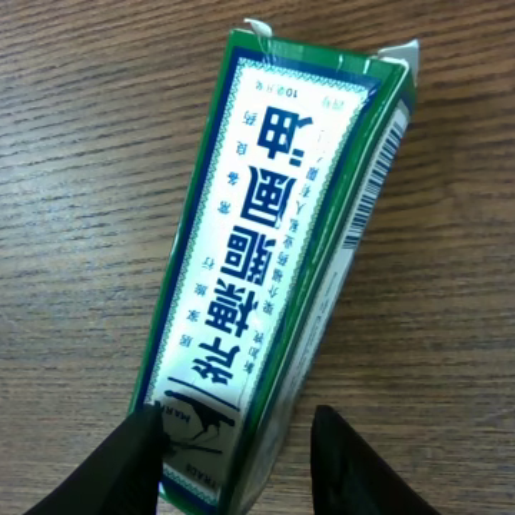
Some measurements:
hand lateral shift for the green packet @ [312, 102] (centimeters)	right: 1.3
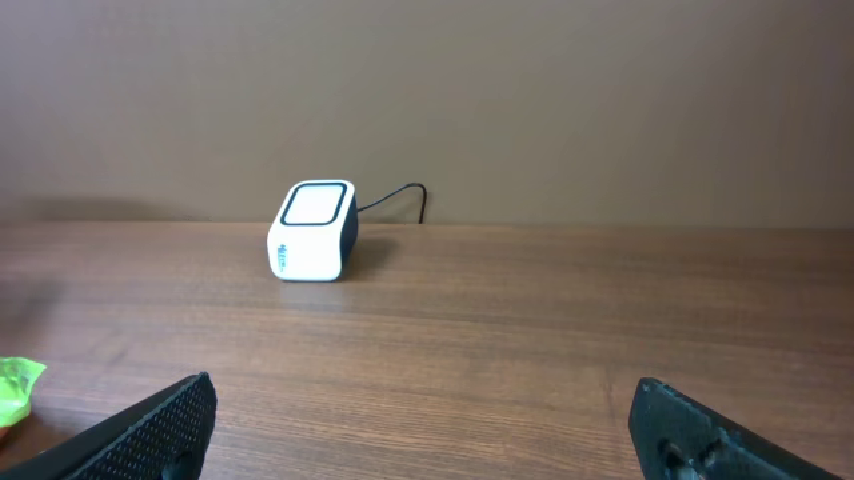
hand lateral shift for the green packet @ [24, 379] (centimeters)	left: 29.5
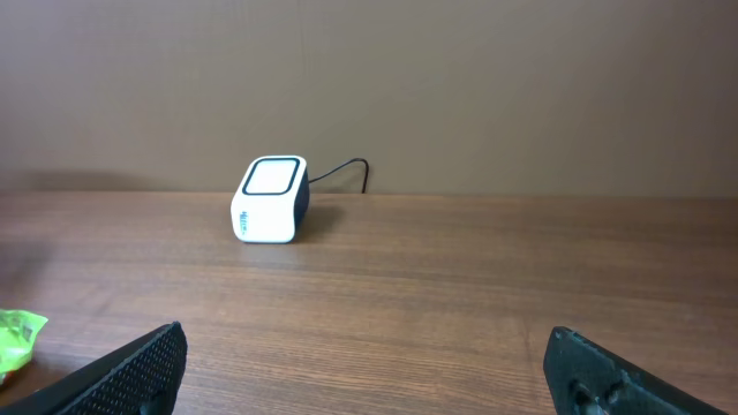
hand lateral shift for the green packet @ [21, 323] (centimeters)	left: 29.6
